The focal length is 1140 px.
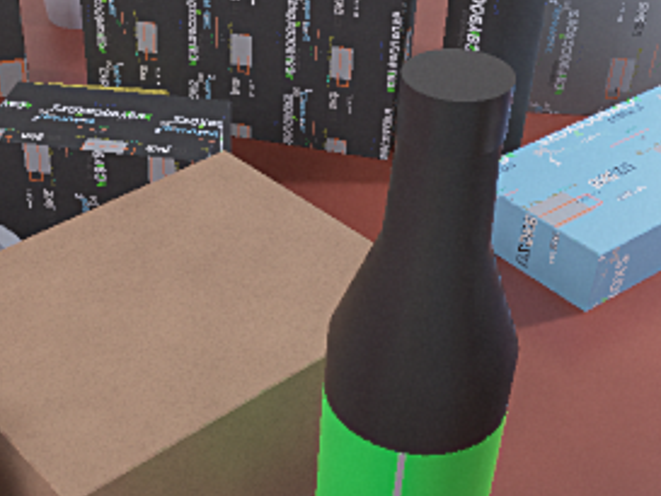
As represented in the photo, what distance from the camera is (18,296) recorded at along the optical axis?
1.524 ft

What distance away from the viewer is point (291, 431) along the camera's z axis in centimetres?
45.5

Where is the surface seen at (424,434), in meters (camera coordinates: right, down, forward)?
(0.028, 0.057, 0.354)

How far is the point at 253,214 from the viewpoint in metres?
0.521

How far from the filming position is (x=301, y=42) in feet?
2.246

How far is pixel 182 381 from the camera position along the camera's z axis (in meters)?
0.429

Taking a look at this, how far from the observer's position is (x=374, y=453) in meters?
0.364

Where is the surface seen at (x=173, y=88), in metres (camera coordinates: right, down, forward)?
(-0.101, -0.102, 0.724)

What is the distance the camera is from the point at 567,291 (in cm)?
61.1

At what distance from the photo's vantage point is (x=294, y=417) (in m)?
0.451

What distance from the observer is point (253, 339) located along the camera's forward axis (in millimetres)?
451
